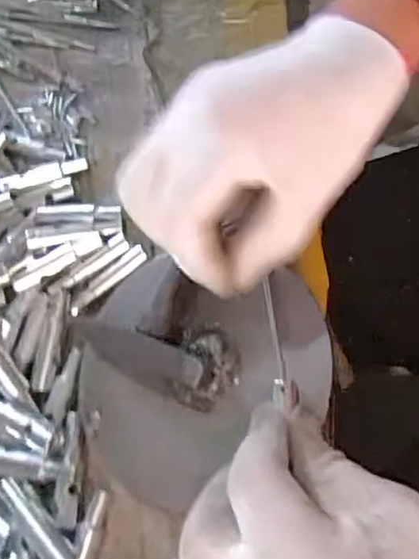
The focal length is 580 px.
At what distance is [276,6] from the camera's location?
1.176ft

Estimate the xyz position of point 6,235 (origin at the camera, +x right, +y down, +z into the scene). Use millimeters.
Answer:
(-109, -29, 340)

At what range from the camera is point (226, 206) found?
0.238 m

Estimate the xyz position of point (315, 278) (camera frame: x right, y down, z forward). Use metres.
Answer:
(0.058, -0.003, 0.312)

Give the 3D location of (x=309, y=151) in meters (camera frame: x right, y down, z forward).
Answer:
(0.044, -0.057, 0.241)

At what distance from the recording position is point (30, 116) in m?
0.366

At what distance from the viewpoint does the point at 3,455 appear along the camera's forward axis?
12.63 inches

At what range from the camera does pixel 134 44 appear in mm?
372

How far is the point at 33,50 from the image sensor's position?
0.382m

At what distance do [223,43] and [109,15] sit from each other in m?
0.082

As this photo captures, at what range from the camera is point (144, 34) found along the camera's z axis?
372 millimetres

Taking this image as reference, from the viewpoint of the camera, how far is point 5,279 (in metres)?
0.338

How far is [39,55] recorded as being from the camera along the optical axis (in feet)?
1.250
